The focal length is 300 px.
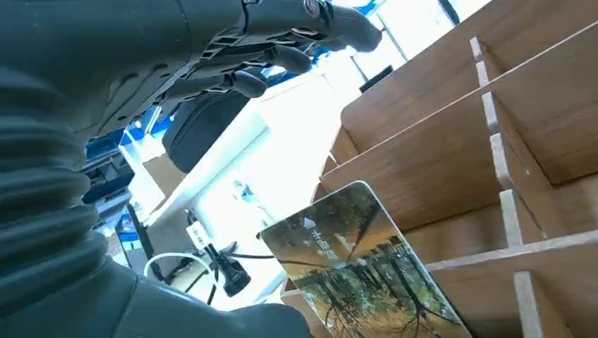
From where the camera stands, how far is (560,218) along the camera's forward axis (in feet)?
0.37

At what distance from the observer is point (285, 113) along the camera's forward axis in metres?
0.52

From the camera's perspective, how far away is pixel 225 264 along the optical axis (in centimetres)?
40.2

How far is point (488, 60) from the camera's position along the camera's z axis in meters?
0.14

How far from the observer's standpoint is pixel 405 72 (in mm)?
184

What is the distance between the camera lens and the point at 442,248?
0.485 feet

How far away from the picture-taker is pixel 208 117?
0.66m

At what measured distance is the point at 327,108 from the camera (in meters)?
0.60

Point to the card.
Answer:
(362, 275)
